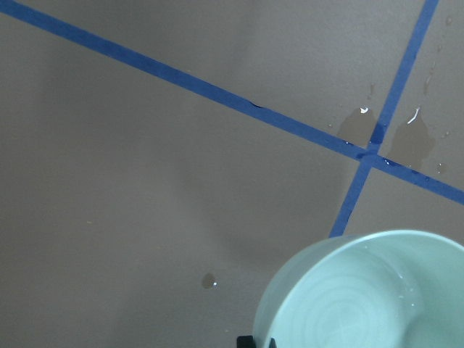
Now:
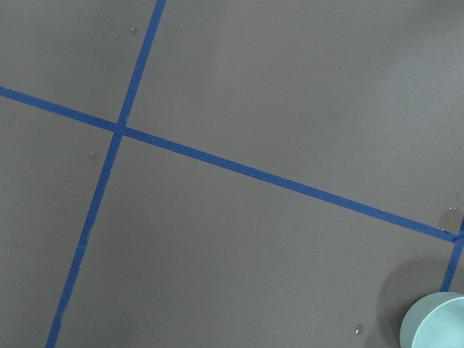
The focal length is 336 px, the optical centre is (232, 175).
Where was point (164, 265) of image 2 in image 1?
out of view
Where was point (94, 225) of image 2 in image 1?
out of view
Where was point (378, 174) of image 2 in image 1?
[254, 44]
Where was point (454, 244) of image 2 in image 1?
[359, 163]
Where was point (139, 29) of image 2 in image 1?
out of view
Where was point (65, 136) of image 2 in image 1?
out of view
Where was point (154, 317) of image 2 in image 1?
out of view
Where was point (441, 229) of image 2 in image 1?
[343, 139]
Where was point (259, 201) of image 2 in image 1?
[57, 73]
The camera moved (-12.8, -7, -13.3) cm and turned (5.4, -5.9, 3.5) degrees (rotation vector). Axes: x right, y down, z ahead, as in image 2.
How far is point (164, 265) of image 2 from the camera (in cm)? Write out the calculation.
Match in image 1: out of view, so can't triangulate
Depth: about 37.6 cm
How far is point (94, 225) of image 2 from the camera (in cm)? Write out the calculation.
Match in image 1: out of view, so can't triangulate
Depth: about 37.5 cm
